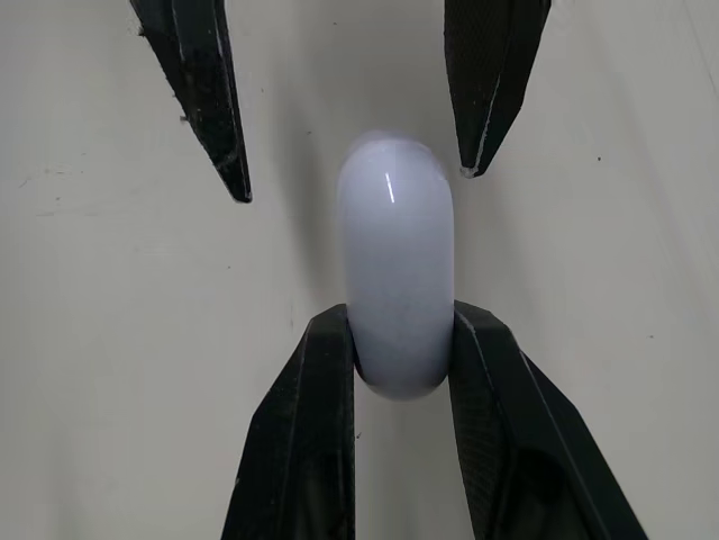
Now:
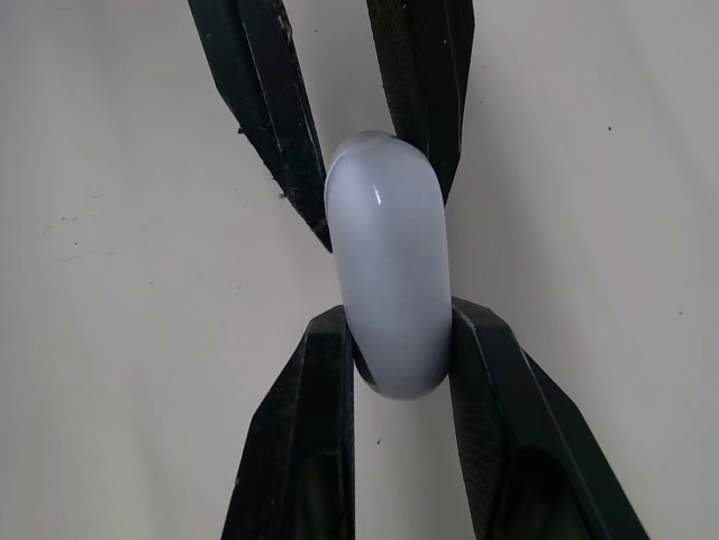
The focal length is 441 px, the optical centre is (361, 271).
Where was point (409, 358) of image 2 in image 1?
moved
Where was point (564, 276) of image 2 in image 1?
[546, 280]
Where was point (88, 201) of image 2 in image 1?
[67, 142]
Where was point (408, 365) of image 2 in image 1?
moved
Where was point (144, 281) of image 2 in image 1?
[118, 233]
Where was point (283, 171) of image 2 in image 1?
moved
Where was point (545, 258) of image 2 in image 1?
[529, 261]
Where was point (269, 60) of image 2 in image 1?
moved
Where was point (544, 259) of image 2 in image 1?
[528, 262]
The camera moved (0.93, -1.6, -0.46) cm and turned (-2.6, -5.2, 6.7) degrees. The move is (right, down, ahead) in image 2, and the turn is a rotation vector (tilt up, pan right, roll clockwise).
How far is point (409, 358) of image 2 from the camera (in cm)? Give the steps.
Same point in image 1: it moved, so can't triangulate
Estimated depth ≈ 7.9 cm
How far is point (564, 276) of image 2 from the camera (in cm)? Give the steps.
Same point in image 1: (546, 280)
Lens distortion: small
Without the rotation = (546, 280) rotated by (2.6, 5.2, -6.7) degrees = (594, 235)
Parallax in y = 235 - 276 = -41 px
Pixels from centre = 235 - 271 = -36 px
Depth = (focal length · move down - pixels from centre · move ahead) / parallax = (441 · (-1.6) - (-36) · (-0.46)) / (-41) = (-705.6 - 16.56) / (-41) = -722.16 / (-41) = 17.6 cm
